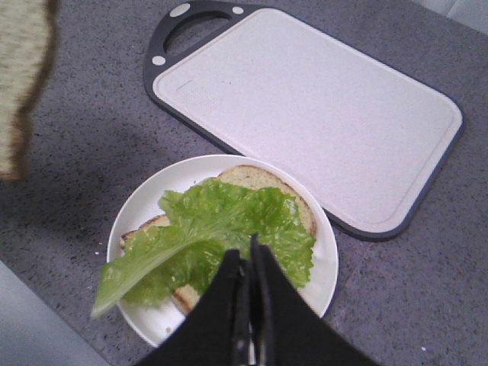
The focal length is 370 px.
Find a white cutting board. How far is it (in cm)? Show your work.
Pixel: (292, 98)
Edges: (192, 51), (428, 181)
Size in pixels = √((428 - 192)² + (181 - 51)²) = 269 px
Actual size ≈ 30.4 cm
Distance = focal length × actual size / size in pixels = 370 × 30.4 / 269 = 41.8 cm
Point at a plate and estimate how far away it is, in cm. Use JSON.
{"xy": [153, 323], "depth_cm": 27.5}
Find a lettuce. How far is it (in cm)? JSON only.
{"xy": [216, 216], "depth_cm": 29.1}
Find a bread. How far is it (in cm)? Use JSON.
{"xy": [252, 177], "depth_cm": 33.8}
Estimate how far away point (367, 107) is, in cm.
43.0
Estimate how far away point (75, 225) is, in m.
0.322
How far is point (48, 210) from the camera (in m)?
0.328
